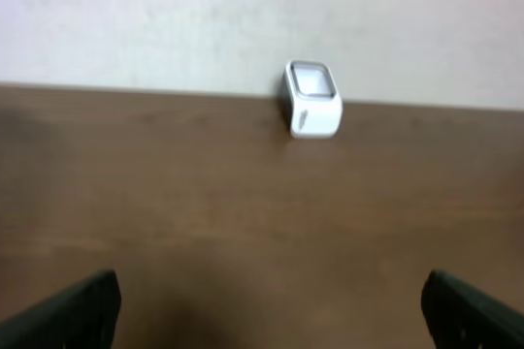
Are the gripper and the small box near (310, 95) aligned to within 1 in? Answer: No
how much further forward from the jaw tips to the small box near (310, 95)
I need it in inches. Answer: 17.1
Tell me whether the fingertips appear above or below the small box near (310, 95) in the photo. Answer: Below
